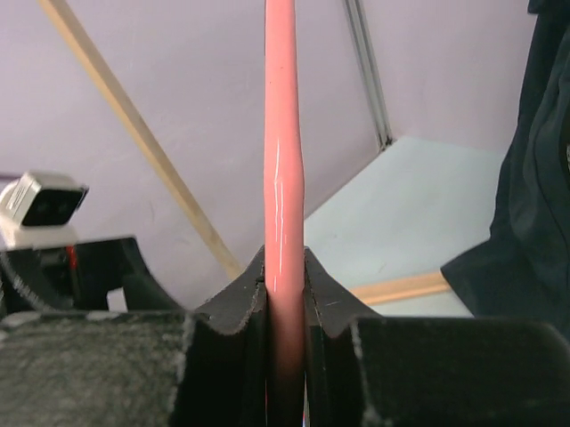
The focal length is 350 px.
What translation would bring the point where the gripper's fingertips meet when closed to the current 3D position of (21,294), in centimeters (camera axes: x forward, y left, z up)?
(8.1, 17.8, -3.6)

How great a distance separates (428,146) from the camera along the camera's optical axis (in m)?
0.855

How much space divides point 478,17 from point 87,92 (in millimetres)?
673

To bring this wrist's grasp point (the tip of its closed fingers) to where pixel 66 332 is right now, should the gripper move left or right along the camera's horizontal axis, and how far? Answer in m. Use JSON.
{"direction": "left", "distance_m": 0.021}

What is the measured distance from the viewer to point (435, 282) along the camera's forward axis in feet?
1.770

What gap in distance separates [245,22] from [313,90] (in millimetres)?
214

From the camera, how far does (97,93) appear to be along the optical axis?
55.6 centimetres

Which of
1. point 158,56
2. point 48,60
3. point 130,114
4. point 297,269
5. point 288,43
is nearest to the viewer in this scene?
point 297,269

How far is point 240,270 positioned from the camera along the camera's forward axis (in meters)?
0.558

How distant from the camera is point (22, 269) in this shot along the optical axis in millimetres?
238

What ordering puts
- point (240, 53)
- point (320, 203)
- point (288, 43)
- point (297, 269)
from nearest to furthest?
1. point (297, 269)
2. point (288, 43)
3. point (240, 53)
4. point (320, 203)

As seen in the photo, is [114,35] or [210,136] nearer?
[114,35]

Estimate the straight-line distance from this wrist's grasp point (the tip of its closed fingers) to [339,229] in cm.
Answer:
61.7

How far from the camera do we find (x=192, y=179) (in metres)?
0.698

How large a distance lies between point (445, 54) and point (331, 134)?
30.0 centimetres

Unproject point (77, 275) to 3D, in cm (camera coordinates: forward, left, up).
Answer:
(29.3, 18.0, -5.1)

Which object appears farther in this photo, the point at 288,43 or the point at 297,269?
the point at 288,43

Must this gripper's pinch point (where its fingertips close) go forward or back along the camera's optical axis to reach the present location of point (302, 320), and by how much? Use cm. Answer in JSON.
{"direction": "back", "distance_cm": 5.3}

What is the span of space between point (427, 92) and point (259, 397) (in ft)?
2.752

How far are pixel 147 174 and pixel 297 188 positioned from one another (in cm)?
60.4

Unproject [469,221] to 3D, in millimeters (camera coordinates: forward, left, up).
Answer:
(639, -334, -10)

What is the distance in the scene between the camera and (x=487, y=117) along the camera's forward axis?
71.3 cm

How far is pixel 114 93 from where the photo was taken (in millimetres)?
370

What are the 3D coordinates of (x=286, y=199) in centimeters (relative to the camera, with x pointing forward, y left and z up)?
(10.4, 0.1, 0.5)

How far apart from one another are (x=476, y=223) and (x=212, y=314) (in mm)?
657

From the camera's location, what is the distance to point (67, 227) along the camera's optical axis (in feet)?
1.035

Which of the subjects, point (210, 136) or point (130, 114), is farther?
point (210, 136)
